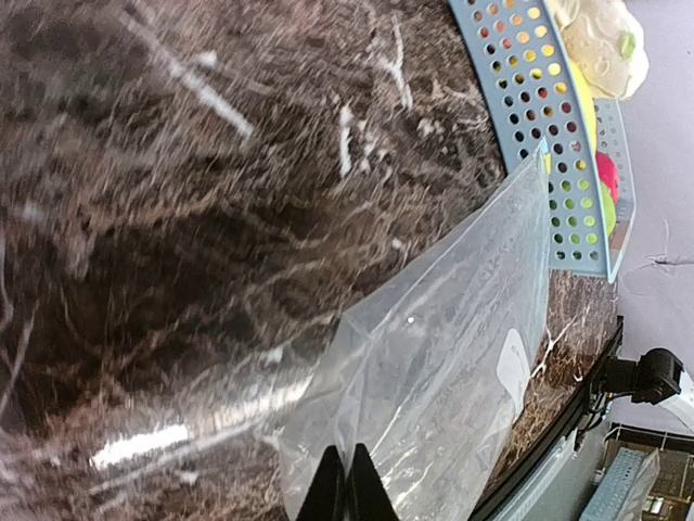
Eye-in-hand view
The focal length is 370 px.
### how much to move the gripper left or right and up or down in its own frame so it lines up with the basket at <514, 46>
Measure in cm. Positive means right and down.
(13.0, -14.4)

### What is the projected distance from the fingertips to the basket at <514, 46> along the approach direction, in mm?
210

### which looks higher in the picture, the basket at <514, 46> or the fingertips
the basket at <514, 46>

